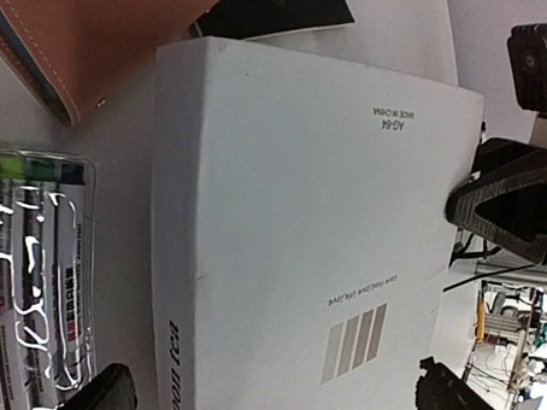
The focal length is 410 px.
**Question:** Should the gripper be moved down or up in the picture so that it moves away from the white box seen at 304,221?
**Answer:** down

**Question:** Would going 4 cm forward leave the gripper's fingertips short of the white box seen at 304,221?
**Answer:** yes

